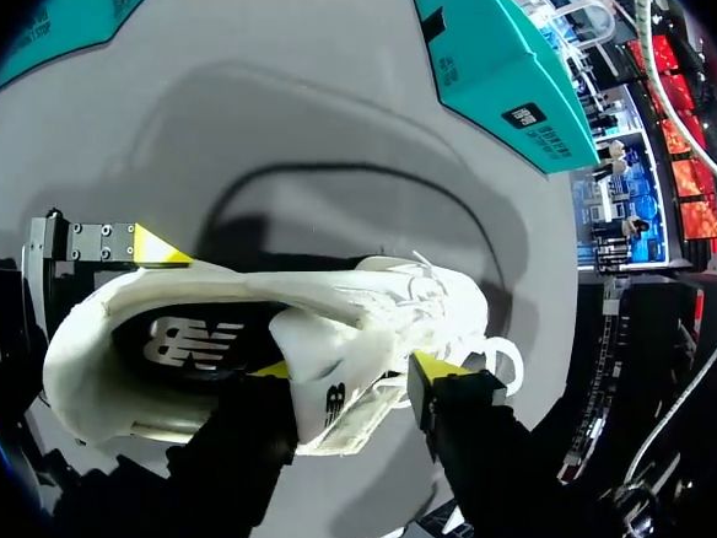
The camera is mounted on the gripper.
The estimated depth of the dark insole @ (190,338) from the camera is 11.6 cm.
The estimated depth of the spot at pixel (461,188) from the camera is 27.9 cm.
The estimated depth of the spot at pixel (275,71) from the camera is 17.3 cm.
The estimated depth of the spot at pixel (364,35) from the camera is 21.7 cm.
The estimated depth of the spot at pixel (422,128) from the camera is 25.3 cm.
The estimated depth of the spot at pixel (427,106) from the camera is 25.9 cm.
